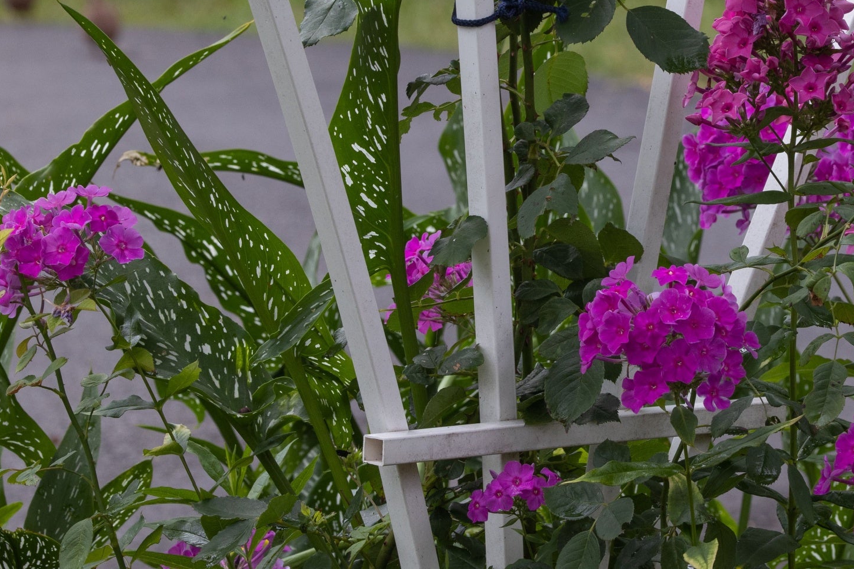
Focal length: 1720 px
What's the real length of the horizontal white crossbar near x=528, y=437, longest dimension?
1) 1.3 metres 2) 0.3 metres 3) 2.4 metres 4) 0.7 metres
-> 2
